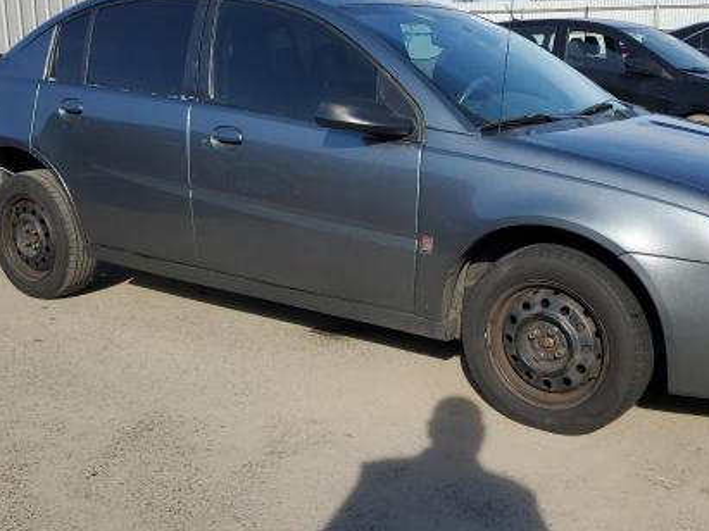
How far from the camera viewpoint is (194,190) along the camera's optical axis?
4.12 m

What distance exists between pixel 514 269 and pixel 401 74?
932mm

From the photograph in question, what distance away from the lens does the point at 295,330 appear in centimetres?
448

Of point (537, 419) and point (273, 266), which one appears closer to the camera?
point (537, 419)

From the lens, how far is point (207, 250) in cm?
417

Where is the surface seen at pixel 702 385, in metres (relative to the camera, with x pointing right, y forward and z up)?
(1.24, 3.02, -0.43)

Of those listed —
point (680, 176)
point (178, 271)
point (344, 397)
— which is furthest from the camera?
point (178, 271)

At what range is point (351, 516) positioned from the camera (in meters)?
2.83

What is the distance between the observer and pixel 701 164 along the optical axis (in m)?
3.22

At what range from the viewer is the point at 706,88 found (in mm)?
7755

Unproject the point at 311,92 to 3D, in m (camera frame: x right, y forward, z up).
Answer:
(-0.18, 3.77, 0.75)

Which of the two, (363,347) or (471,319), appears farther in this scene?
(363,347)

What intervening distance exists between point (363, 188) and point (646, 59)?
5646 mm

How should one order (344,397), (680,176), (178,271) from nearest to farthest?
(680,176), (344,397), (178,271)

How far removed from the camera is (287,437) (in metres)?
3.37

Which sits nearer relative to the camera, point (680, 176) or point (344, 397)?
point (680, 176)

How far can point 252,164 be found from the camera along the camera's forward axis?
387 centimetres

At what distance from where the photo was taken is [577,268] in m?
3.11

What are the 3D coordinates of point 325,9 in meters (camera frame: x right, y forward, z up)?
(-0.13, 3.83, 1.13)

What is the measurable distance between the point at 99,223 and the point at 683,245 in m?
2.98

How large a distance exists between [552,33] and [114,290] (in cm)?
552

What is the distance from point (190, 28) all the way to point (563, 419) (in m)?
2.51

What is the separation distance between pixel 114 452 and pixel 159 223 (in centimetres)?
135
